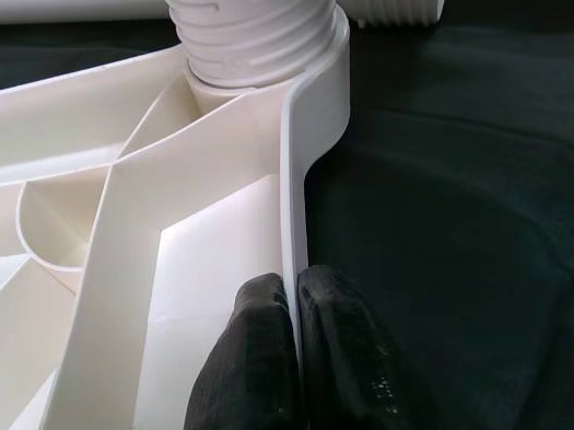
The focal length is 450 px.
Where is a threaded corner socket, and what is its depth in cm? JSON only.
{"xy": [253, 38], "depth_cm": 13.2}
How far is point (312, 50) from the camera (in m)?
0.136
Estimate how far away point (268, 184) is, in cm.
16.1
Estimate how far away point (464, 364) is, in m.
0.108
